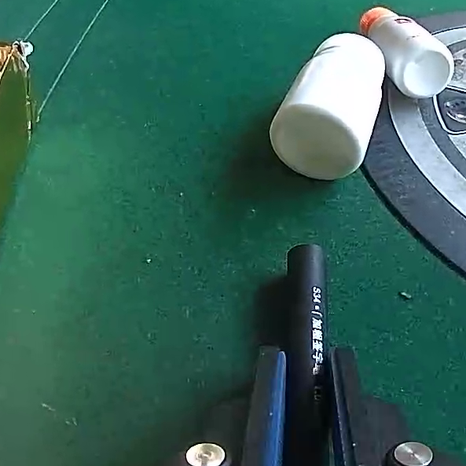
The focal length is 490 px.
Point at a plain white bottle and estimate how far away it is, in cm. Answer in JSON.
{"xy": [324, 121], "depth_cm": 15.4}
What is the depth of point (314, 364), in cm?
12.3
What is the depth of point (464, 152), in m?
0.187
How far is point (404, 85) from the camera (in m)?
0.193
